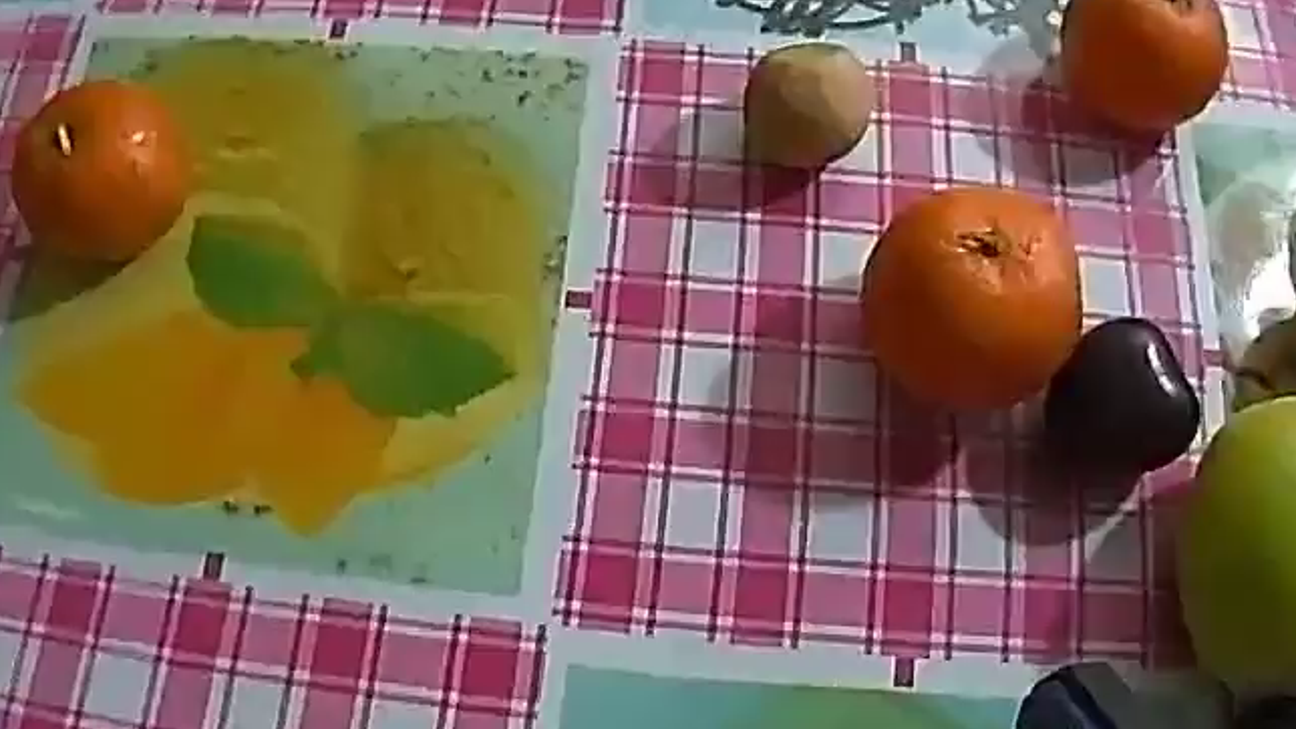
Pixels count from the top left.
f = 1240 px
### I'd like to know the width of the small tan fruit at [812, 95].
2.5 cm

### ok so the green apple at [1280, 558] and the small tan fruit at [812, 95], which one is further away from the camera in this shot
the small tan fruit

